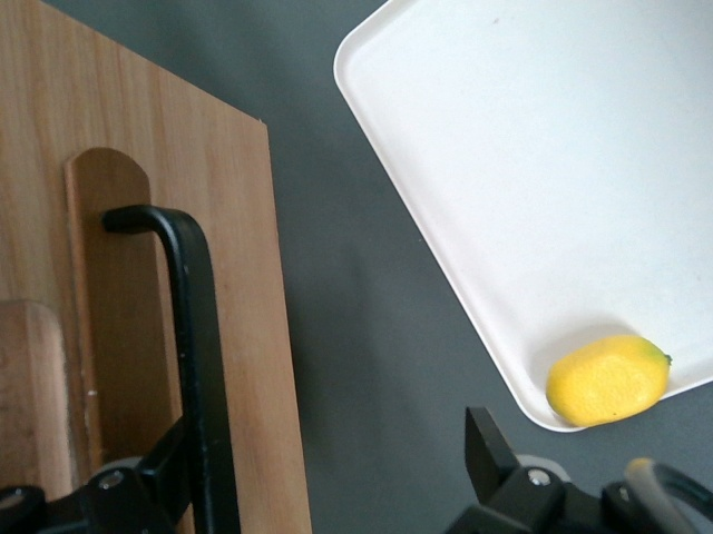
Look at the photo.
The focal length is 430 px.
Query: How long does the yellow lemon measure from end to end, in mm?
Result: Around 83 millimetres.
